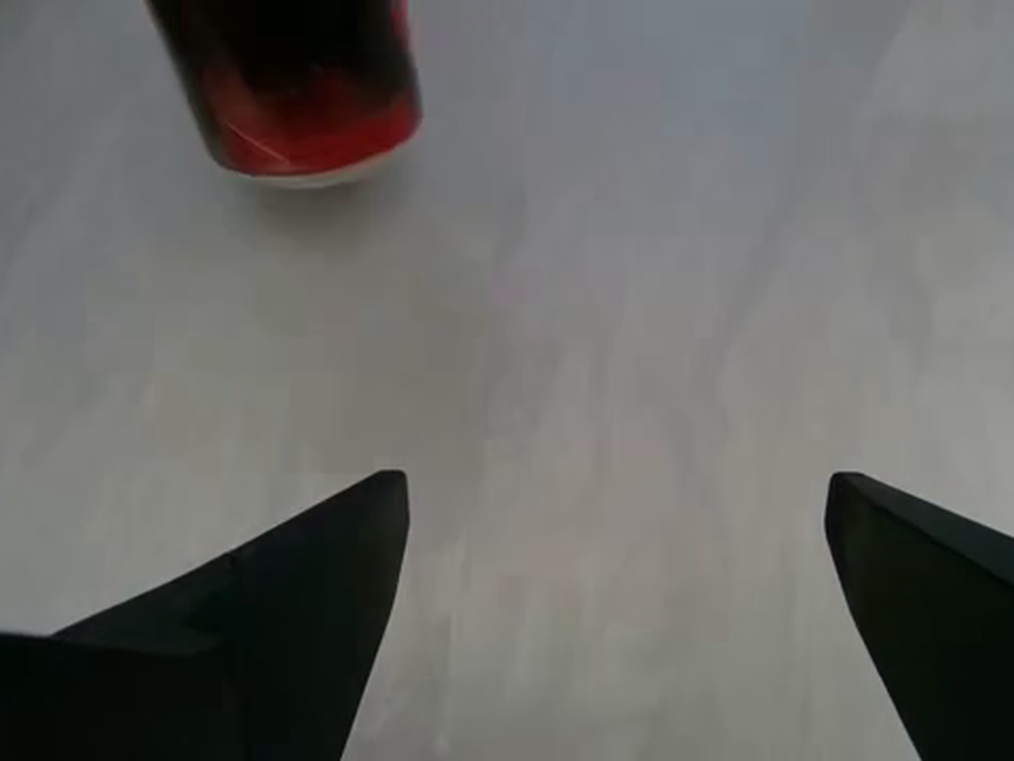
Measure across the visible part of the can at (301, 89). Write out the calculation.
Actual size ≈ 5.9 cm
Edge pixels: (184, 89), (417, 89)
Apparent size = 417 - 184 = 233 px
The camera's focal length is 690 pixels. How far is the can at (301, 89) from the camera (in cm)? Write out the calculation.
Distance = focal length × actual size / apparent size = 690 × 5.9 / 233 = 17.5 cm
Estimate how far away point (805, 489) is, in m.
0.175
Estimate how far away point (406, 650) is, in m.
0.151
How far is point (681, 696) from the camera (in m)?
0.150
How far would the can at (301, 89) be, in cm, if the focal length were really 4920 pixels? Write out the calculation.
Distance = focal length × actual size / apparent size = 4920 × 5.9 / 233 = 124.6 cm
